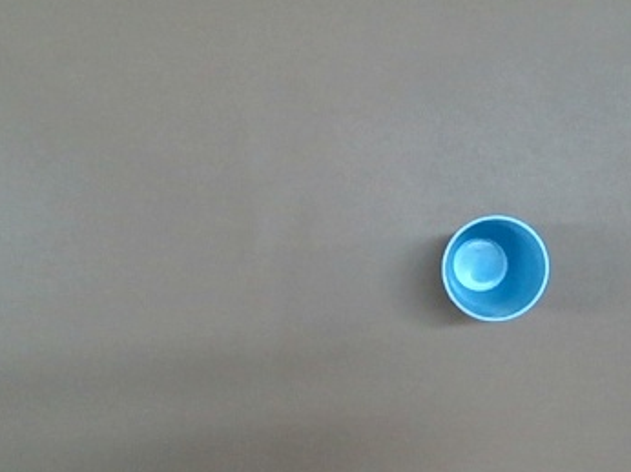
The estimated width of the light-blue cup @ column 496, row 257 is 9.4 centimeters.
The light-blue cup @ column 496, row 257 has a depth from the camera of 62.7 centimeters.
